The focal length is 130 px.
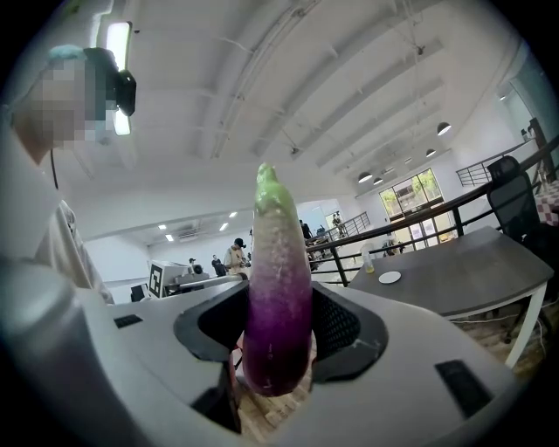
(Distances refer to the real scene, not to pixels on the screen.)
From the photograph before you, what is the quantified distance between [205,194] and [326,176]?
15.781 feet

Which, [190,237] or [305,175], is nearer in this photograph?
[305,175]

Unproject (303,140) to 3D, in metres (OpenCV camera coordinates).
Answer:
(0.696, -2.363, 3.592)

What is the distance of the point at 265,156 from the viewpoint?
350.7 centimetres

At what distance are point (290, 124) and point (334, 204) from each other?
4310mm

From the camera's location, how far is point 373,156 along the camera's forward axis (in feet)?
16.853

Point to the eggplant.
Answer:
[278, 287]

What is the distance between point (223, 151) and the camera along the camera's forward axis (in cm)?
266.6

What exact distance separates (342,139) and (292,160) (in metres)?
1.953

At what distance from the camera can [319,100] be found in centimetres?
224.8

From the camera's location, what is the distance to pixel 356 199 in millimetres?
6780

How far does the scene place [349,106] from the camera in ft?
8.111

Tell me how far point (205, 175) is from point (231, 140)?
940 mm

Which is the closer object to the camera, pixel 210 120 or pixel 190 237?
pixel 210 120

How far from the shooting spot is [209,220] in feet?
19.506

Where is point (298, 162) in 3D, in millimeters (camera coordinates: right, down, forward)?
(645, -2042, 4494)

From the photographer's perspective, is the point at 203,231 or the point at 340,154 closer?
the point at 340,154

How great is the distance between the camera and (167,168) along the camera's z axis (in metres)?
2.010
